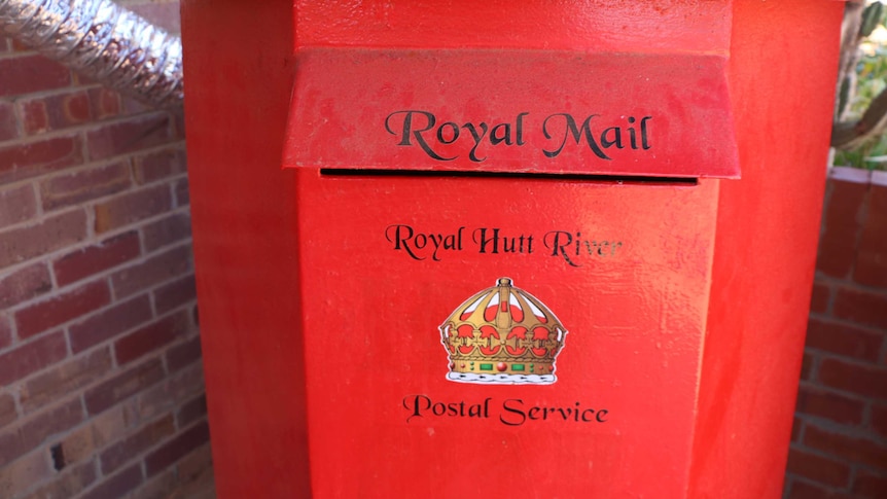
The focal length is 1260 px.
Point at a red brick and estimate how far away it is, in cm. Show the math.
Position in the image: (62, 308)
Opposite edges: (19, 326), (108, 289)
Size in the image = sqrt((108 - 19)**2 + (326 - 289)**2) = 96 px
Actual size ~ 16.0 cm
Distance = focal length * actual size / size in the image = 1260 * 16.0 / 96 = 210.0 cm
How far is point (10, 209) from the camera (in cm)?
195.7
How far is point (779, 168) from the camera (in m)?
1.58
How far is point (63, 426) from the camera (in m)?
2.14
